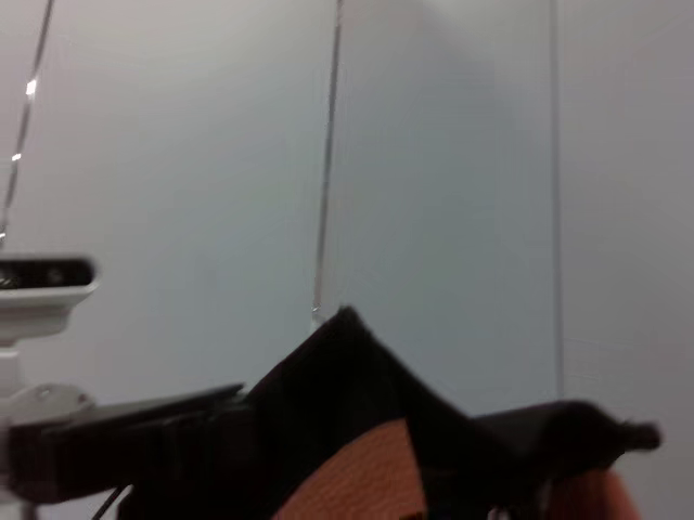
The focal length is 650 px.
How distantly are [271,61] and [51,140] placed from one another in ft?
0.88

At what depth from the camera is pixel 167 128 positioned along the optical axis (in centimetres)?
75.2

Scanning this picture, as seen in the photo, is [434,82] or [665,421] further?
[434,82]

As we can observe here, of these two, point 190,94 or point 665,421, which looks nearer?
point 665,421

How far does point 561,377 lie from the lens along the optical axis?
561mm

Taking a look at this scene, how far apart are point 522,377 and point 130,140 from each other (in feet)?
1.60

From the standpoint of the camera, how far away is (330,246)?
2.588ft

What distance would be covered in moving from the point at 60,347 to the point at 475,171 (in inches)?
18.50

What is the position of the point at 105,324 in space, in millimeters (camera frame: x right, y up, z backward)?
(-268, -68, -712)

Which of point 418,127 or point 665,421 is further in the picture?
point 418,127

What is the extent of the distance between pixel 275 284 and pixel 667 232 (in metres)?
0.43

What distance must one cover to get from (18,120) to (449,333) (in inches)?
19.52

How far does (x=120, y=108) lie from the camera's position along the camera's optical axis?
0.73 m

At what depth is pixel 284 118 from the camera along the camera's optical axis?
0.81m

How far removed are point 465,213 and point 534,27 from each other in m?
0.20

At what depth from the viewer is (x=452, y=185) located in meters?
0.68

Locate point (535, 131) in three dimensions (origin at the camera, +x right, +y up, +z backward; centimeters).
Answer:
(17.2, 12.5, -63.1)

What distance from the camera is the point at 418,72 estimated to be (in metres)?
0.75

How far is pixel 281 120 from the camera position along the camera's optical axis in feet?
2.64

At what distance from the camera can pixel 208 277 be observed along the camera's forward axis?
0.75 metres

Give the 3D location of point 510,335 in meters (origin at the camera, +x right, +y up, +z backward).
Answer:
(0.142, -0.067, -0.602)
